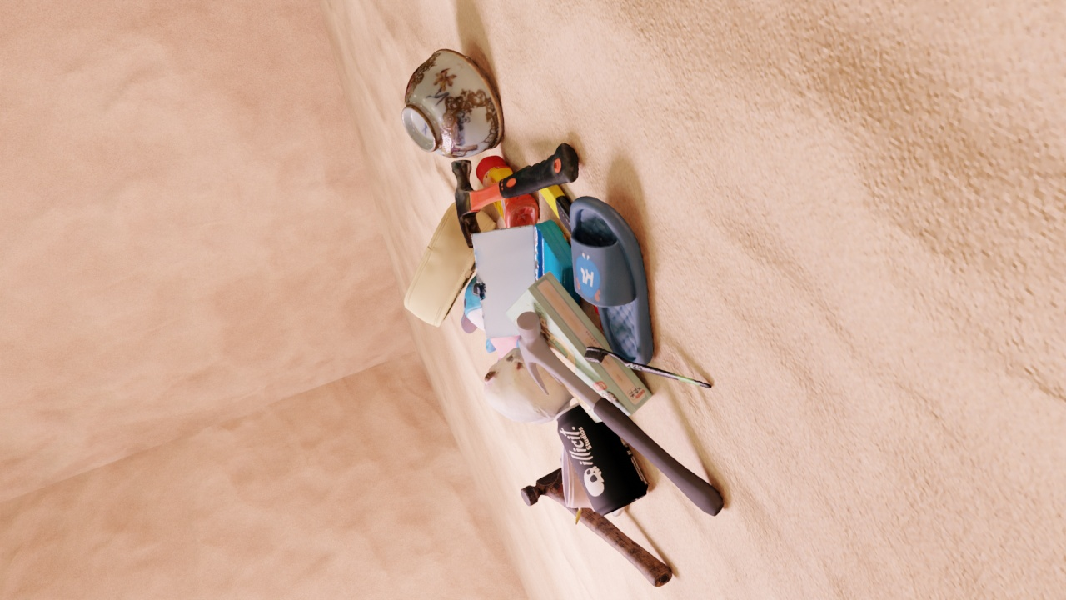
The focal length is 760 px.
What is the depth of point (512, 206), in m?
1.080
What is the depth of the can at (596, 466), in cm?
104.4
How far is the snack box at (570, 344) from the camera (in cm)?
95.9
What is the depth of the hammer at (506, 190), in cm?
99.7
